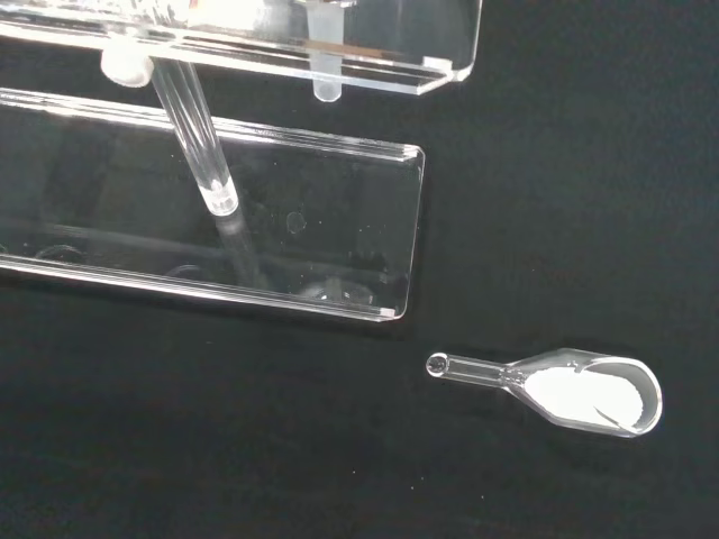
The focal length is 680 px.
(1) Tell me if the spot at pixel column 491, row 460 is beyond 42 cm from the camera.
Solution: No
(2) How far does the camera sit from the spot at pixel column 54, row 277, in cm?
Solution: 33.9 cm
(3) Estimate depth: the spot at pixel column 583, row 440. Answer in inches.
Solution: 12.6 in
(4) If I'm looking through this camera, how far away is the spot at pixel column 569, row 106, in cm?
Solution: 38.3 cm
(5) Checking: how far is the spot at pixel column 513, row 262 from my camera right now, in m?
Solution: 0.350 m
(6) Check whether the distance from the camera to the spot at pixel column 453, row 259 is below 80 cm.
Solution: Yes
